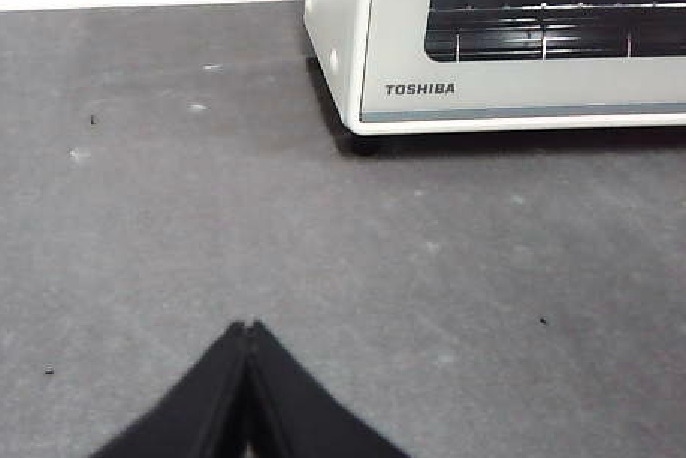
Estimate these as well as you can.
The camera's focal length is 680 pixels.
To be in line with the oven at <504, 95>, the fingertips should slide 15.0 cm to the right.
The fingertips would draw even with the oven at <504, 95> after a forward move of 29.0 cm.
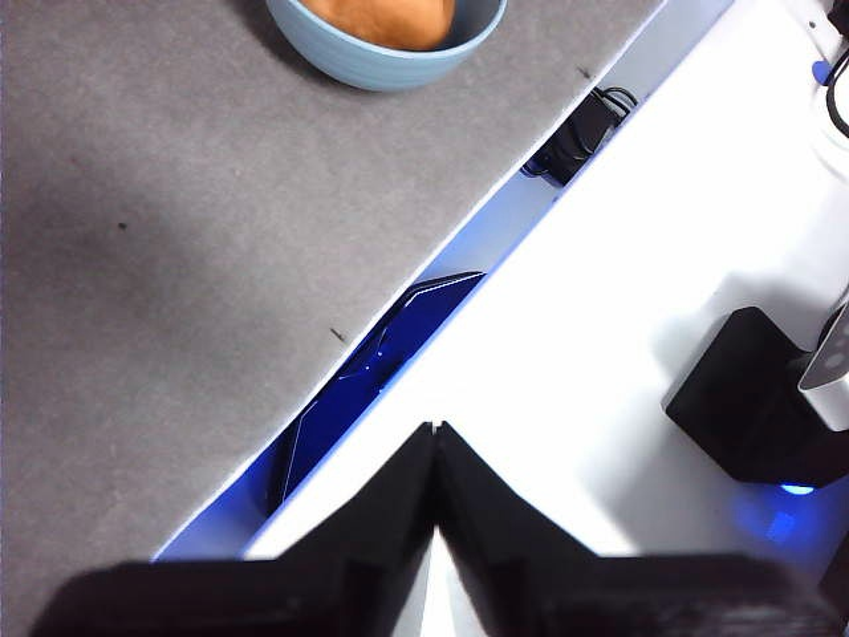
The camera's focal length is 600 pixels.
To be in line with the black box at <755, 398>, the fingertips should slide 17.6 cm to the right.
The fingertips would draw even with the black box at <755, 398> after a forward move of 19.2 cm.
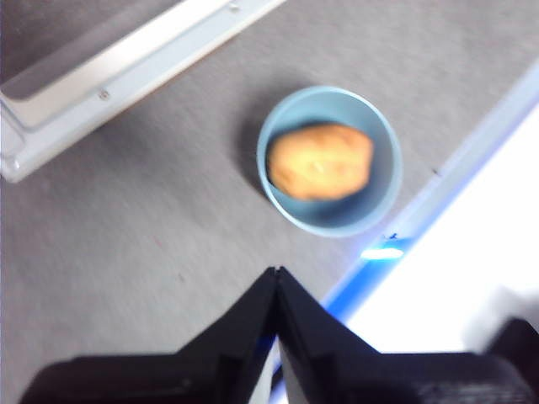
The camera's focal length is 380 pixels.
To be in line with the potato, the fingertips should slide 3.4 cm to the right.
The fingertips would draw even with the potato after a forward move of 18.7 cm.
